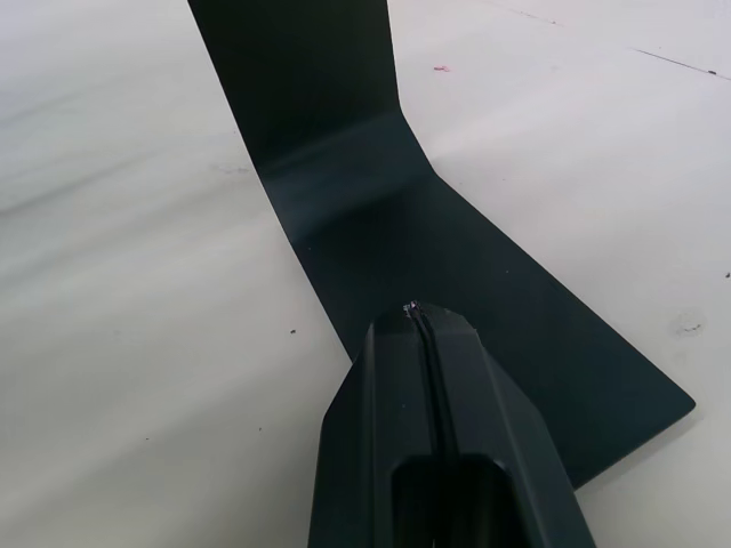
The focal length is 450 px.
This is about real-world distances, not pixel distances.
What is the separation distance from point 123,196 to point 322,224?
9.8cm

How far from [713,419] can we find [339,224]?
0.102 m

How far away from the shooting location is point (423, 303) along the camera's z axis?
0.110 m

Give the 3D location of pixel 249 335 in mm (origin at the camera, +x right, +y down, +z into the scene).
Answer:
(-32, 17, 122)

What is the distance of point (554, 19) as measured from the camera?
0.749 feet

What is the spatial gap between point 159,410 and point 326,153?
0.294ft

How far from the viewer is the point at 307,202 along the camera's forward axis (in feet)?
0.467

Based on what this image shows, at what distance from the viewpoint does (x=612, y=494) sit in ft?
0.277

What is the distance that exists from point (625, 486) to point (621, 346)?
0.032 meters

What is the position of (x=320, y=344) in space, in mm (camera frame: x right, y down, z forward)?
(-12, 18, 115)

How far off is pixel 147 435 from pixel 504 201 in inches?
4.71

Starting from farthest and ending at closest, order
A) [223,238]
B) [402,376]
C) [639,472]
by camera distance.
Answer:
[223,238] > [639,472] > [402,376]

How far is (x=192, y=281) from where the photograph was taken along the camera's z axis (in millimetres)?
140

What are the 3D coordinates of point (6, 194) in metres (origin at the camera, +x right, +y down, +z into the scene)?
(-0.163, -0.036, 0.199)

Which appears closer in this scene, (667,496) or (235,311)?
(667,496)

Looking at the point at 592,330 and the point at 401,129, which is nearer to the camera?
the point at 592,330

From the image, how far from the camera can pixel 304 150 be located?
0.144 m

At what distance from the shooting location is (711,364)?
0.326ft

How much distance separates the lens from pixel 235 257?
14.2 centimetres

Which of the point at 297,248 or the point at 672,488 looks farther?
the point at 297,248

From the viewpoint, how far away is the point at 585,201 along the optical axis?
13.7 cm

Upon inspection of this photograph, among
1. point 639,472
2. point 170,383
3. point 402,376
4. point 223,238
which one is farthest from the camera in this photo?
point 223,238

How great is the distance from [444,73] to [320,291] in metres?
0.136
